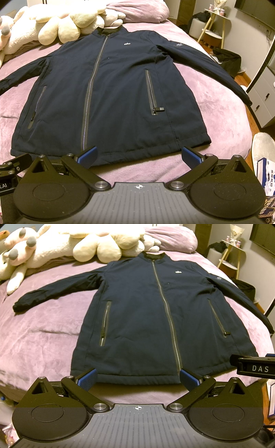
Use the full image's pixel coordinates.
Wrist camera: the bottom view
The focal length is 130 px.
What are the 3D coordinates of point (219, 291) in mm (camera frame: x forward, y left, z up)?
(449, -356, 203)

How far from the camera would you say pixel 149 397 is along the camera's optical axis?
24.6cm

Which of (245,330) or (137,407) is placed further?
(245,330)

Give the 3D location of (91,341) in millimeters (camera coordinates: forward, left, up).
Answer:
(292, 110, -9)

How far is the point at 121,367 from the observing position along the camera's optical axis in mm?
263

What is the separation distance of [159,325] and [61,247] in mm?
883

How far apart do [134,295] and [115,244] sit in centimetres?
48.9

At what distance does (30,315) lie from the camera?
1.224ft

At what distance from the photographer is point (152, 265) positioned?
585mm

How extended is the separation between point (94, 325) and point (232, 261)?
262.9 centimetres

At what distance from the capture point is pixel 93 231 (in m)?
0.59

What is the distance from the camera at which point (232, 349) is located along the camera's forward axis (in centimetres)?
29.3

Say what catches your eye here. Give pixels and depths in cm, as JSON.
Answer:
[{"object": "lilac cover", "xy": [43, 331], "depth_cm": 33.4}, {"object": "dark navy zip jacket", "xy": [140, 313], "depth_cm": 35.4}, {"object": "lilac pillow", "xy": [172, 237], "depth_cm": 77.9}]

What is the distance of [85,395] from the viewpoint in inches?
2.76

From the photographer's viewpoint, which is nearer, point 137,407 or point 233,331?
point 137,407

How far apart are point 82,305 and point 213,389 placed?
1.430 ft

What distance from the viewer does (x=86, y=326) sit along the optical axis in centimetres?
31.9

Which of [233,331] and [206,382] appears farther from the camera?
[233,331]
